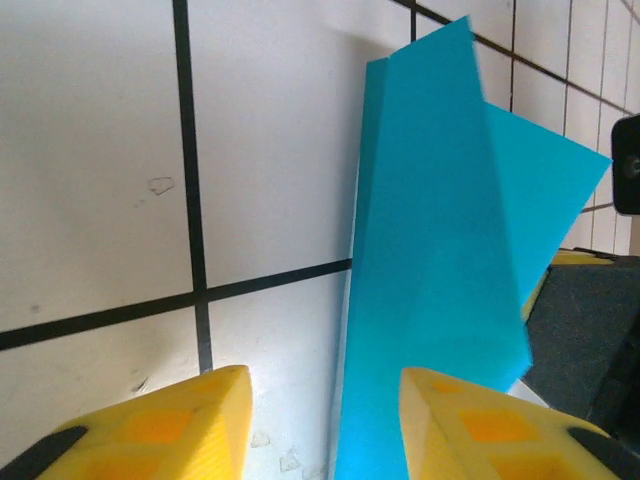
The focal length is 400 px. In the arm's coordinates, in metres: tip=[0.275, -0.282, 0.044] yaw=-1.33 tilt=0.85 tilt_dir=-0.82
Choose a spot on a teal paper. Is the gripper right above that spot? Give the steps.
Teal paper: at (438, 290)
Where the gripper would land: (244, 350)
Offset right in the image ≈ 0.040 m
Offset up in the image ≈ 0.018 m
Image right, in the arm's axes = (cos(yaw), sin(yaw)) = (cos(-1.33), sin(-1.33)) = (0.238, -0.971)
Image up, in the arm's axes = (-sin(yaw), cos(yaw)) = (0.971, 0.238)
Move = offset right * image right + offset up * image up = 0.040 * (0.238, -0.971) + 0.018 * (0.971, 0.238) = (0.027, -0.035) m
Target = tip + move = (0.275, -0.282) + (0.027, -0.035) = (0.302, -0.317) m
Distance to move = sqrt(0.027^2 + (-0.035)^2) = 0.044 m
Lined up (within 0.02 m)? 0.044 >= 0.02, so no
